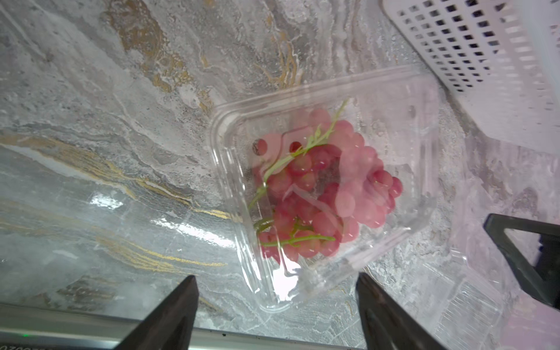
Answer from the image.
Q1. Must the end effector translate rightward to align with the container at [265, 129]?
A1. no

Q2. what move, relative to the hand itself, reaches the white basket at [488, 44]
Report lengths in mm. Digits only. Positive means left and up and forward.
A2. -174, 103, 126

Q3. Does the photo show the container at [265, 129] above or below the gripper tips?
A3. above

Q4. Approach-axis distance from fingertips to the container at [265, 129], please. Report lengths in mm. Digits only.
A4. 111

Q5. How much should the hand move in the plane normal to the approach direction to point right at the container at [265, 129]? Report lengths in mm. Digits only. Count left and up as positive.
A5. 11, 40

